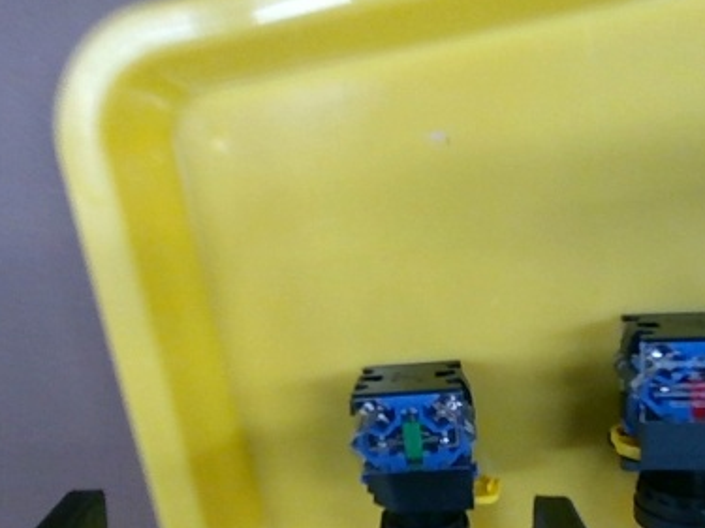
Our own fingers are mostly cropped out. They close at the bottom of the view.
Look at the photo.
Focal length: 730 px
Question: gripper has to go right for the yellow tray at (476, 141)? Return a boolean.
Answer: true

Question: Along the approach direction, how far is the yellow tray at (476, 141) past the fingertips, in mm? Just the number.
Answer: 67

